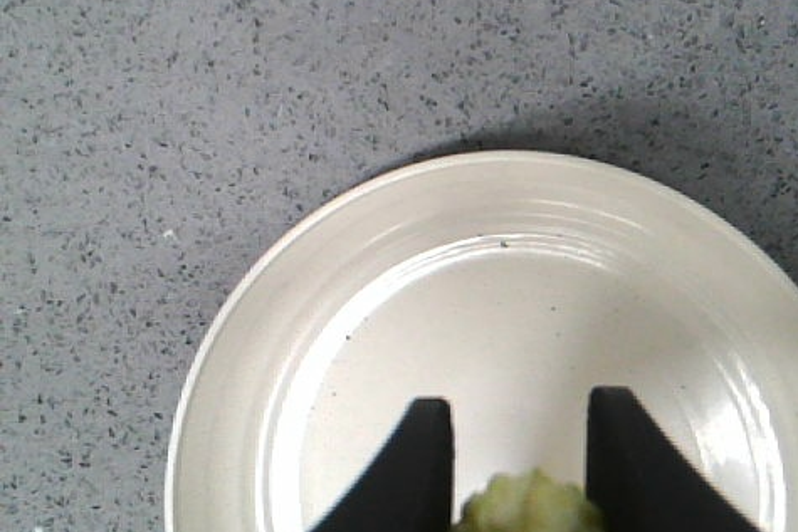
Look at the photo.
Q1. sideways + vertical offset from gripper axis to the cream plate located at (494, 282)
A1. Left 0.5 centimetres / down 3.1 centimetres

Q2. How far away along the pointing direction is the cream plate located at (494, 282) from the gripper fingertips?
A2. 12.6 centimetres

